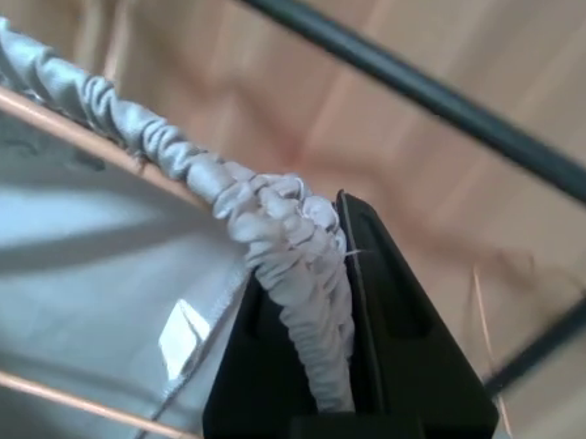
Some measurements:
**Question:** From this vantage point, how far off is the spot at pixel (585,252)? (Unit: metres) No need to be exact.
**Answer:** about 0.54 m

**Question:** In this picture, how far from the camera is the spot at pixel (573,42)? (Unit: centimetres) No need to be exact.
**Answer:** about 43 cm

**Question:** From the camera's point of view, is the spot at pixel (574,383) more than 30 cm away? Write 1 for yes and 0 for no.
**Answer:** 1

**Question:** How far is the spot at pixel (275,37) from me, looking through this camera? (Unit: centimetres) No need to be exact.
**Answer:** about 50 cm

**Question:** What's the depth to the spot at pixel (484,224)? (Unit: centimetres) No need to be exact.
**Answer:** about 54 cm

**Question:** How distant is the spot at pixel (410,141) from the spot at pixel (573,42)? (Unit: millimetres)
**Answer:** about 191 mm

